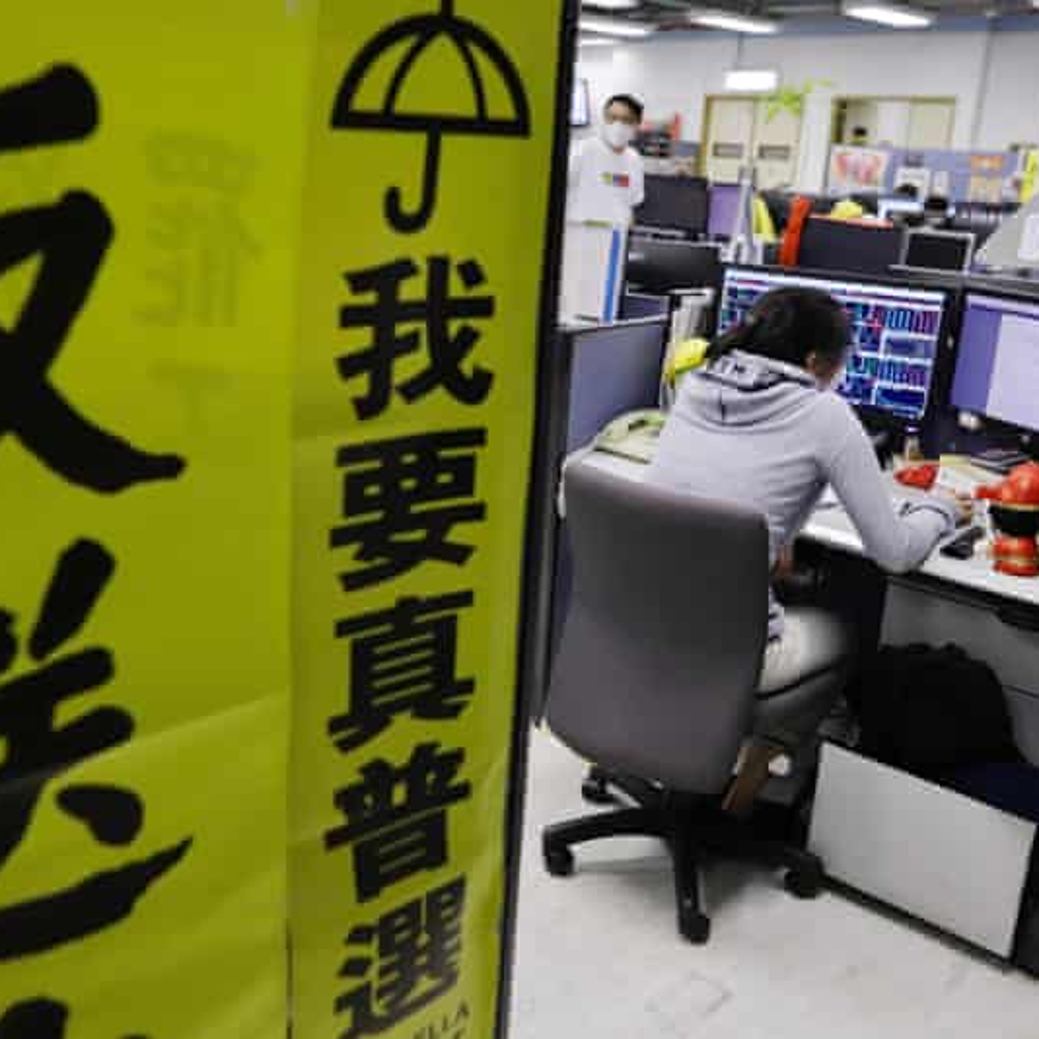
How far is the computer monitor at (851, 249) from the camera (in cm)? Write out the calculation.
Edges: (799, 242), (902, 252)
True size ≈ 31.5 cm
Size in pixels = √((902 − 799)² + (252 − 242)²) = 103 px
Focal length ≈ 1190 px
Distance from the camera = focal length × true size / size in pixels = 1190 × 31.5 / 103 = 363.9 cm
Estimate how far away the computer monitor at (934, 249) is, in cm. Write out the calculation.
Edges: (903, 244), (974, 251)
True size ≈ 24.3 cm
Size in pixels = √((974 − 903)² + (251 − 244)²) = 71 px
Distance from the camera = focal length × true size / size in pixels = 1190 × 24.3 / 71 = 407.3 cm
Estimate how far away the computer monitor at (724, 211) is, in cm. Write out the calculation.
Edges: (725, 183), (720, 239)
True size ≈ 28.6 cm
Size in pixels = √((725 − 720)² + (239 − 183)²) = 56 px
Distance from the camera = focal length × true size / size in pixels = 1190 × 28.6 / 56 = 607.8 cm
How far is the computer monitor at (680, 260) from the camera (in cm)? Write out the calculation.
Edges: (626, 261), (723, 271)
True size ≈ 32.2 cm
Size in pixels = √((723 − 626)² + (271 − 261)²) = 98 px
Distance from the camera = focal length × true size / size in pixels = 1190 × 32.2 / 98 = 391.0 cm
